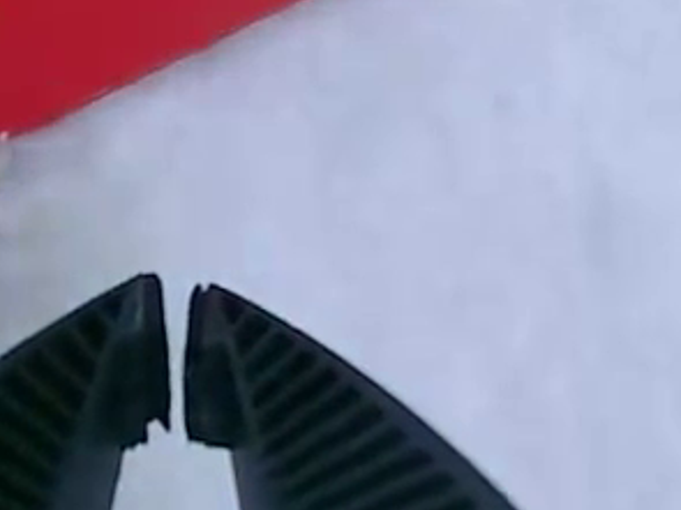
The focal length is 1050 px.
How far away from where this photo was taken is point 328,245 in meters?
0.172

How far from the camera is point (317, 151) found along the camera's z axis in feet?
0.561

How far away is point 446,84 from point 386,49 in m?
0.011

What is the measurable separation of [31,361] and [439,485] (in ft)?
0.144

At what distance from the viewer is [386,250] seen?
0.173m

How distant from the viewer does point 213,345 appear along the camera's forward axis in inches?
4.61

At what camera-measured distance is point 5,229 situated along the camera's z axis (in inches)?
6.60

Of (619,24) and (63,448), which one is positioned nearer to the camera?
(63,448)

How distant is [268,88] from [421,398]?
0.056 meters

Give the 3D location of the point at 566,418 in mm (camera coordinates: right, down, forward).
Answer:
(36, 26, 178)

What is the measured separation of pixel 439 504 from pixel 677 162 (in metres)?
0.100

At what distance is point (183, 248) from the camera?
17.0 cm

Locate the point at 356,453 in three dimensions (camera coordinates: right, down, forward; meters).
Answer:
(0.001, 0.018, 0.100)

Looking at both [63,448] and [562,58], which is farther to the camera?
[562,58]

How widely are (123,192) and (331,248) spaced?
35 millimetres

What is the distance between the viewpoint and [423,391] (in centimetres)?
17.6

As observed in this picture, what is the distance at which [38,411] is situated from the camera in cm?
10.4

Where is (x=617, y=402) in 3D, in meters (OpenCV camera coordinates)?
(0.043, 0.023, 0.179)

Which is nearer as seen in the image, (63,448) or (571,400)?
(63,448)

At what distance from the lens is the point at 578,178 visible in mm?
175

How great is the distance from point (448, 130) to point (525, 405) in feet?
0.150
